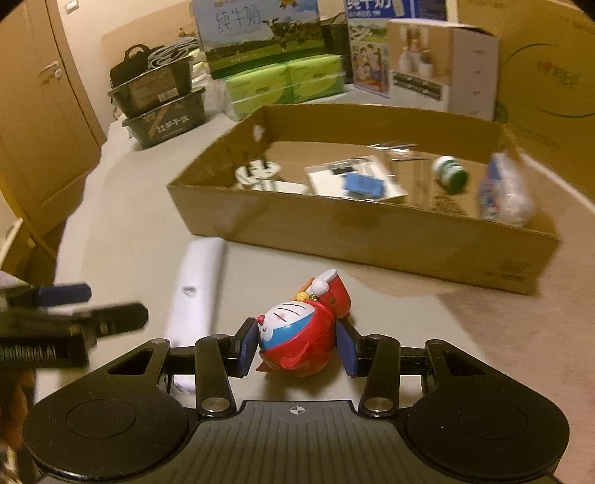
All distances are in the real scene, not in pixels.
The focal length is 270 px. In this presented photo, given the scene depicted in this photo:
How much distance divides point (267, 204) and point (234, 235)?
0.064 m

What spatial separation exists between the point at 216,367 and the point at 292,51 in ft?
2.134

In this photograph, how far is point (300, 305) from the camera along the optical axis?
13.1 cm

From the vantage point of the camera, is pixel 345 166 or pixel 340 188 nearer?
pixel 340 188

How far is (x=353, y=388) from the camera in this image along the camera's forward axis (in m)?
0.161

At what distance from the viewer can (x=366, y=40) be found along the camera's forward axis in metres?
0.449

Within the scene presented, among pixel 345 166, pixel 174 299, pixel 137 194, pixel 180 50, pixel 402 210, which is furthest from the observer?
pixel 180 50

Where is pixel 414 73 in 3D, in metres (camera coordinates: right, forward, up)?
(0.173, 0.319, 0.272)

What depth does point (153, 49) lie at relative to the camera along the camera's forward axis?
1044mm

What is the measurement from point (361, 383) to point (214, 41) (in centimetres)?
62.3

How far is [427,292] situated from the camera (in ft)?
0.644

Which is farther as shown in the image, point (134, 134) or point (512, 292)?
point (134, 134)

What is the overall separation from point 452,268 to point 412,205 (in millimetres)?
97

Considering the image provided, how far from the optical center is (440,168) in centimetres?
26.3

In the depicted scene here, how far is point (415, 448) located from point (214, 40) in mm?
645

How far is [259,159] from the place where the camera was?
1.217ft

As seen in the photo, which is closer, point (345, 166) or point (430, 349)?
point (430, 349)

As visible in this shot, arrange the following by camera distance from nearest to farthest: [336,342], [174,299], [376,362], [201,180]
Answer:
[376,362] → [336,342] → [174,299] → [201,180]

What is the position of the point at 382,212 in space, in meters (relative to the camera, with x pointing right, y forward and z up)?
(0.056, 0.174, 0.030)

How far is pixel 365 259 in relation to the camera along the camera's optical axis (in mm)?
216

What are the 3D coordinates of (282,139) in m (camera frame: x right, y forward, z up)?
(-0.023, 0.395, 0.180)

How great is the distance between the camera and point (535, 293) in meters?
0.172

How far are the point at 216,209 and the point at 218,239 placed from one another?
35 mm
